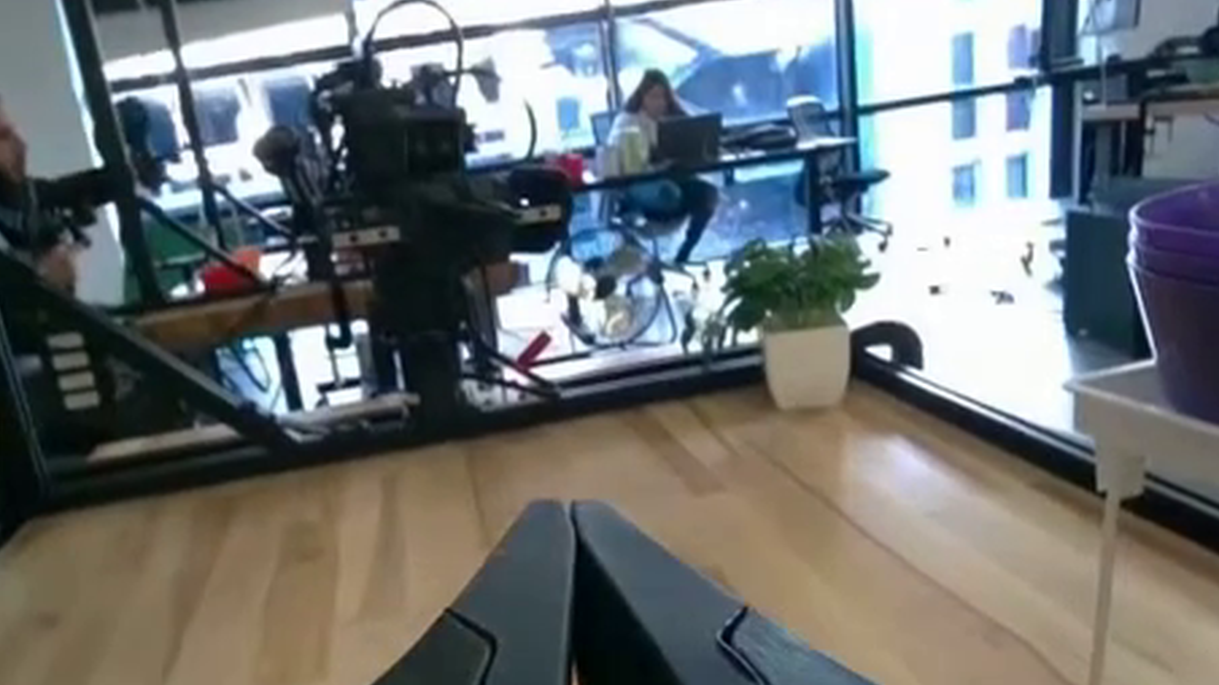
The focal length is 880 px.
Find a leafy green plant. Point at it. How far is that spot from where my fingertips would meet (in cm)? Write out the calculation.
Where the fingertips would meet: pixel (592, 550), depth ≈ 10.9 cm
Leafy green plant: pixel (791, 284), depth ≈ 67.6 cm
Ahead = object depth − fingertip depth = 67.6 − 10.9 = 56.7 cm
Right of the fingertips ≈ 20.8 cm
Down from the fingertips ≈ -10.7 cm
Total distance = √(ahead² + right² + down²) = √(56.7² + 20.8² + (-10.7)²) = 61.3 cm
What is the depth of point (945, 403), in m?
0.66
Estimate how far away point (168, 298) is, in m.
1.87
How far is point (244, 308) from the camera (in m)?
1.73
